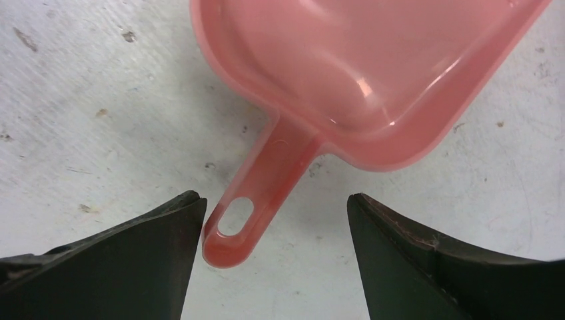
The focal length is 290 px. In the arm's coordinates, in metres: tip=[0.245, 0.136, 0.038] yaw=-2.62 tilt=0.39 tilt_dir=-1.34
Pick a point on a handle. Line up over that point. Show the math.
Handle: pixel (285, 150)
Spot straight below the gripper: (274, 195)
Gap right in the picture ≈ 0.006 m
Gap up in the picture ≈ 0.026 m
Picture right, in the arm's axes = (cos(yaw), sin(yaw)) = (cos(-2.62), sin(-2.62)) = (-0.867, -0.498)
Picture up, in the arm's axes = (-sin(yaw), cos(yaw)) = (0.498, -0.867)
Move = gap right × picture right + gap up × picture up = 0.006 × (-0.867, -0.498) + 0.026 × (0.498, -0.867) = (0.008, -0.026) m
New position = tip + move = (0.245, 0.136) + (0.008, -0.026) = (0.253, 0.110) m
Distance to move = √(0.008² + (-0.026)²) = 0.027 m
Lined up already (within 0.02 m)? 0.027 ≥ 0.02, so no
